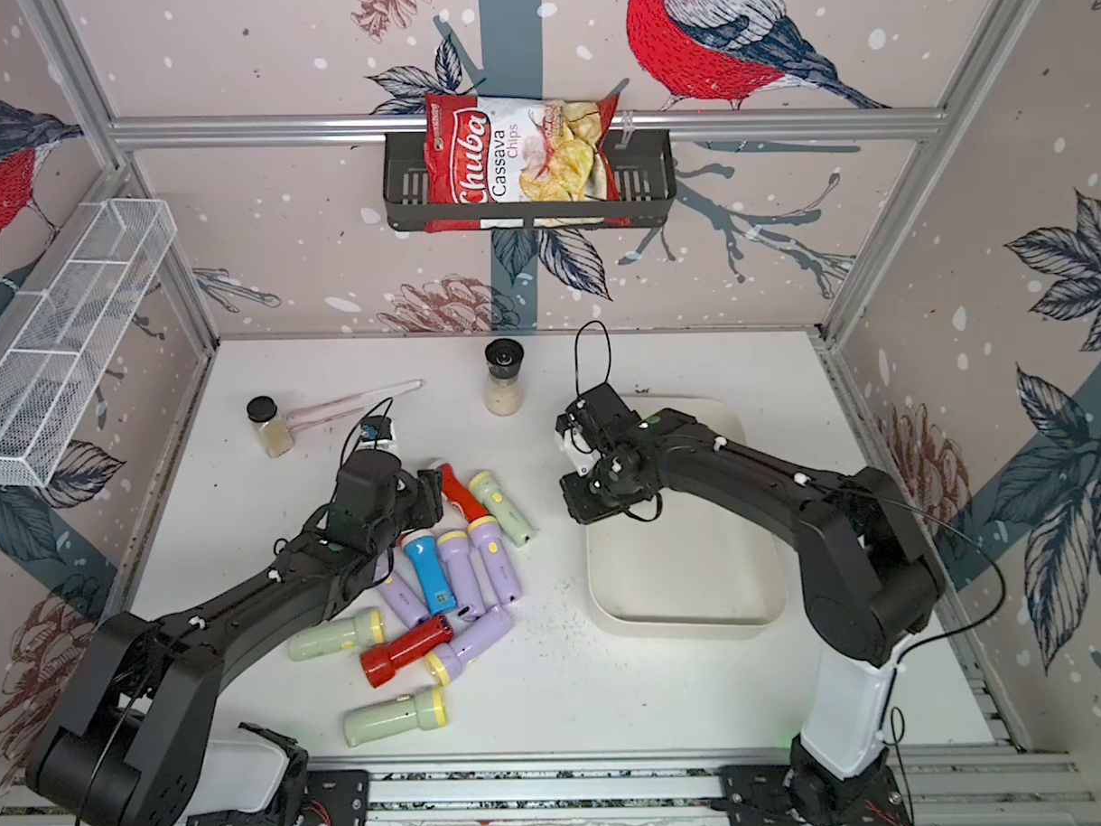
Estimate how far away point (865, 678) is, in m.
0.548
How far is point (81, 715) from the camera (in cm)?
43.7
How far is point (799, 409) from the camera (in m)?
1.124
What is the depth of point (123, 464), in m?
1.015
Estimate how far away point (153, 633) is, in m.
0.472
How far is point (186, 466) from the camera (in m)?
1.065
